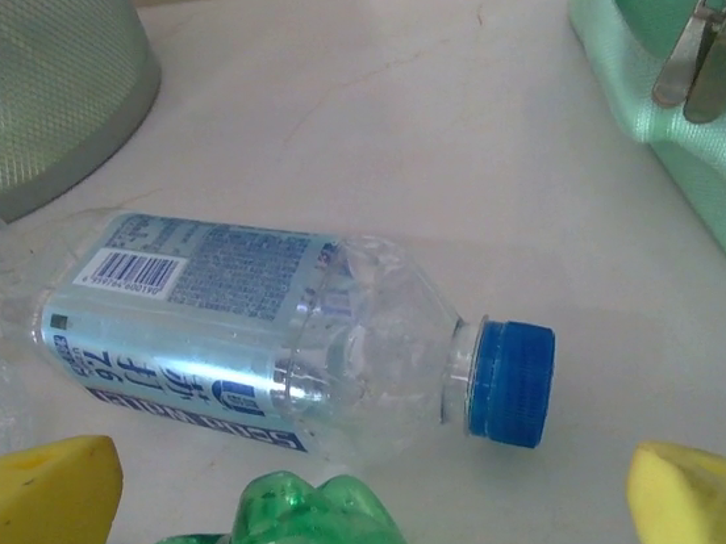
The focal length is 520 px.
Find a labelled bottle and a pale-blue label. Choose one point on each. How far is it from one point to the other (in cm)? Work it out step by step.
Labelled bottle: pixel (318, 344), depth ≈ 12.8 cm
Pale-blue label: pixel (178, 316), depth ≈ 13.6 cm
Offset across the image ≈ 3.9 cm
Depth offset = 13.6 − 12.8 = 0.8 cm
Distance = √(offset across the image² + depth offset²) = √(3.9² + 0.8²) = 4.0 cm
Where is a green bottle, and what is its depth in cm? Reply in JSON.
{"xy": [304, 539], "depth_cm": 10.1}
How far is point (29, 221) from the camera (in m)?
0.265
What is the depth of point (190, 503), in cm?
16.2
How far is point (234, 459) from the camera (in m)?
0.167
